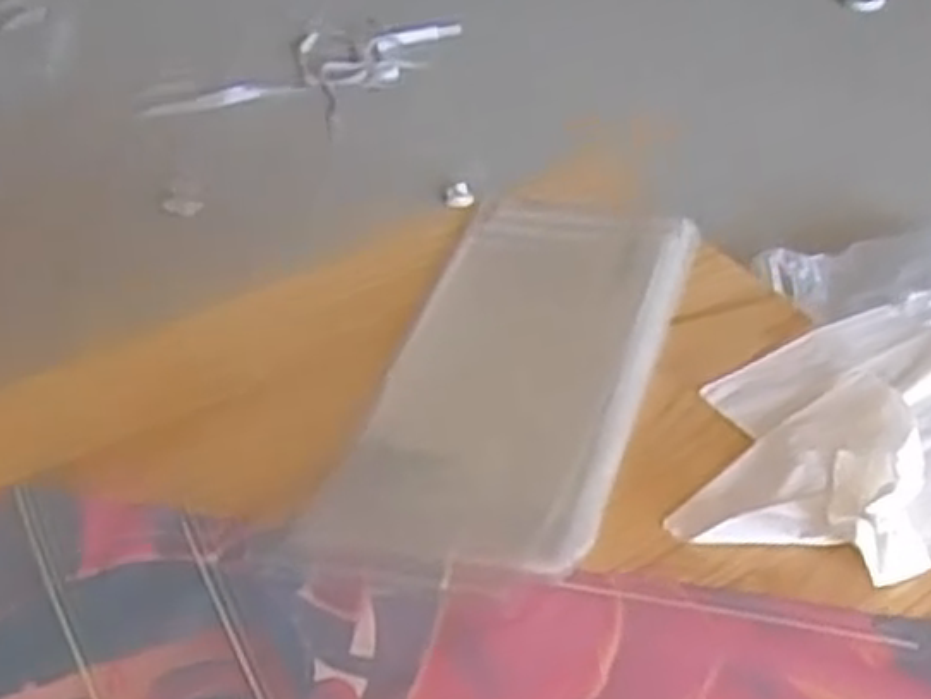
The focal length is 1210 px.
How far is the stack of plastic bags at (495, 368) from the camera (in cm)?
75.2
